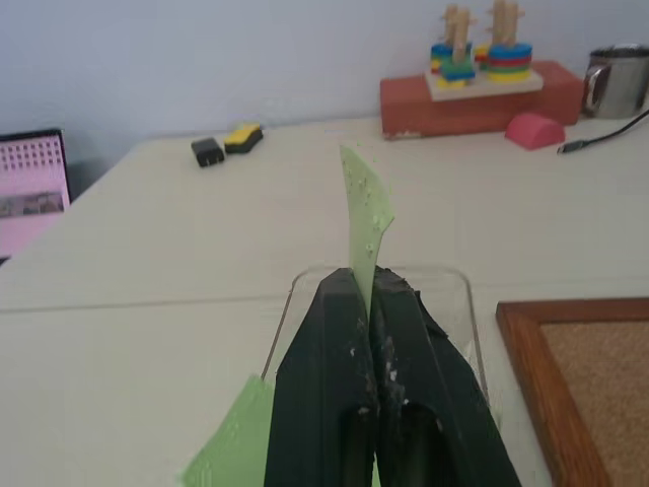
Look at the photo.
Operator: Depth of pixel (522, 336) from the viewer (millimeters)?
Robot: 240 mm.
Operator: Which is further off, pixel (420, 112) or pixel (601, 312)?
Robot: Pixel (420, 112).
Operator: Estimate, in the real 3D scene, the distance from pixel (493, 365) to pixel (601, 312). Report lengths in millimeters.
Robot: 79 mm.
